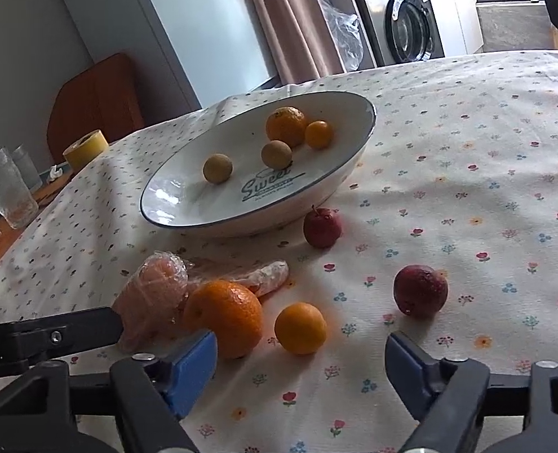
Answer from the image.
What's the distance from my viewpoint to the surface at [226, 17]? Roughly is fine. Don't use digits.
one hundred fifteen centimetres
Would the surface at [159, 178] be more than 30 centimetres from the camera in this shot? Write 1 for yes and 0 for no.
1
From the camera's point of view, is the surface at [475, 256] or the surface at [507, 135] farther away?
the surface at [507, 135]
